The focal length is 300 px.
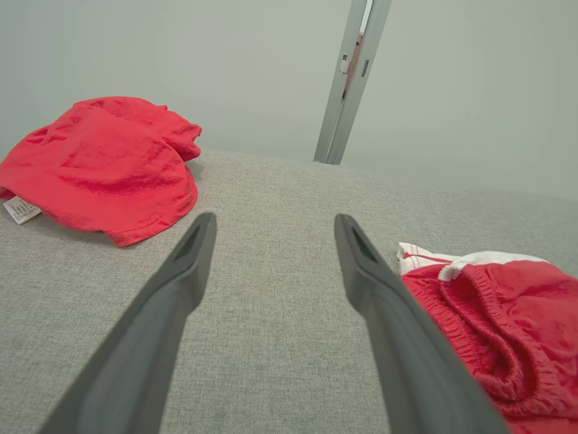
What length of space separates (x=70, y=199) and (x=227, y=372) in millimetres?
194

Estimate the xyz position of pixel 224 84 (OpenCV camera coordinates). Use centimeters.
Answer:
(-14.7, -30.7, 65.9)

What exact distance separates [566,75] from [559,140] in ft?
0.574

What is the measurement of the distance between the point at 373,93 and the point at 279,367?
0.672m

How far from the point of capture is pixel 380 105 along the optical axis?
718 millimetres

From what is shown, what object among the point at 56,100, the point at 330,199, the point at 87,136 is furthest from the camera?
the point at 56,100

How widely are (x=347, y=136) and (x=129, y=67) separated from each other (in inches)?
21.23

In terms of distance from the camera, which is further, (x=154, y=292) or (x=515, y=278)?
(x=515, y=278)

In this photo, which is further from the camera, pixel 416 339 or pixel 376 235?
pixel 376 235

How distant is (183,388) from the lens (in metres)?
0.169

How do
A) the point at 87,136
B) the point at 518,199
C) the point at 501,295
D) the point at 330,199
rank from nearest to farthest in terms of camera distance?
1. the point at 501,295
2. the point at 87,136
3. the point at 330,199
4. the point at 518,199

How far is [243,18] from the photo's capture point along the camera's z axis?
588 millimetres

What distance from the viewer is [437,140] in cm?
78.0

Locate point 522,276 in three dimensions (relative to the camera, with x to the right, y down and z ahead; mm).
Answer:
(168, 43, 222)

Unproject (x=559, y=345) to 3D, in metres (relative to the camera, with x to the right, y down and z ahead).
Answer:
(0.169, 0.080, 0.191)

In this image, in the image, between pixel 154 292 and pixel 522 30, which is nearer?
pixel 154 292

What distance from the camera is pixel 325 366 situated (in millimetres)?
197

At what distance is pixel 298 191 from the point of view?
1.187ft

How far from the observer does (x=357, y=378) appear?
0.195 m

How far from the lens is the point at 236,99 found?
681mm

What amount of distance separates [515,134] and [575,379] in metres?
0.795

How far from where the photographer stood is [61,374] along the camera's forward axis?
160 mm

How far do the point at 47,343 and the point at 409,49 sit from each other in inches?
30.48
